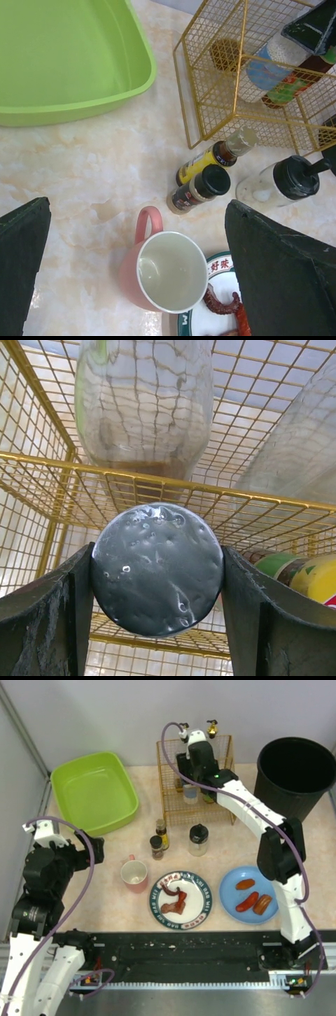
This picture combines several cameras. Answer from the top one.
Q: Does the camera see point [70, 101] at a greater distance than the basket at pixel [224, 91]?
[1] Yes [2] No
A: 2
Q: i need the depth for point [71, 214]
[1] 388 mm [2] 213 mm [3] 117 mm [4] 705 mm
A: 1
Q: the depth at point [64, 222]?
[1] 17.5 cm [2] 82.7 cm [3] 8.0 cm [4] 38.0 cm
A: 4
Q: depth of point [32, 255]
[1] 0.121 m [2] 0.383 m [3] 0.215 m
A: 1
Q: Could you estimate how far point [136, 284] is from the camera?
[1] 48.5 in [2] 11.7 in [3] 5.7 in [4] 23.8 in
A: 2
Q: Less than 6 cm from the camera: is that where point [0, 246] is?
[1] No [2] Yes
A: 1
